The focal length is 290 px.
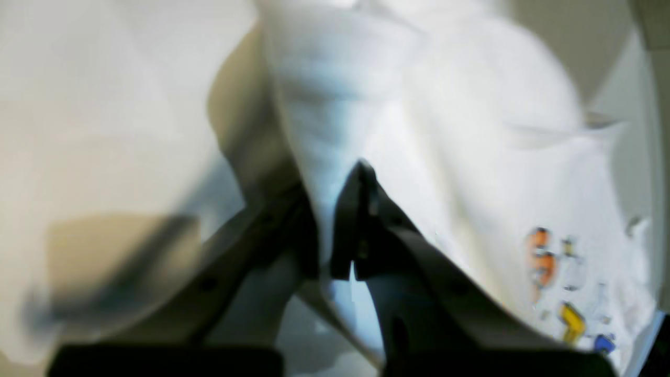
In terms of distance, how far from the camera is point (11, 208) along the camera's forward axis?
99 millimetres

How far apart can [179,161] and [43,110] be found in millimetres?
47

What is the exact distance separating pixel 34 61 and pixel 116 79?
0.024 metres

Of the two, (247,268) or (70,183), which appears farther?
(70,183)

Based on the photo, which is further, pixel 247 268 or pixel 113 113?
pixel 113 113

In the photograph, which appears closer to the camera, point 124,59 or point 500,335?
point 500,335

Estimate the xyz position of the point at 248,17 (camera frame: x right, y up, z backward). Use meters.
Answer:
(-0.041, 0.077, -0.125)

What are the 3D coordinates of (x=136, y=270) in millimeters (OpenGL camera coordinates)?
(-84, -33, -117)

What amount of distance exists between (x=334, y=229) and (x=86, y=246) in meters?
0.098

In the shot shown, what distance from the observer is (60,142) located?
0.105 meters

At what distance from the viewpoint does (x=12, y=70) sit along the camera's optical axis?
96 mm

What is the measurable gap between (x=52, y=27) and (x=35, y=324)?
4.31 inches

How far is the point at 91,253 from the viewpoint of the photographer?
110 mm

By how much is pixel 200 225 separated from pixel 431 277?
0.102 m

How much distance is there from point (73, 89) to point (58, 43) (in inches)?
0.65

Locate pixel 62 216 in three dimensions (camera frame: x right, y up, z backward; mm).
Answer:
(-106, -9, -106)

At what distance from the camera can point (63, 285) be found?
0.350ft

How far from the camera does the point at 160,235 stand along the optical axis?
120 millimetres

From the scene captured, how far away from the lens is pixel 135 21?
112 millimetres

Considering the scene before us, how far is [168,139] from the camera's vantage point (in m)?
0.119

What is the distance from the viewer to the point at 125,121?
113mm
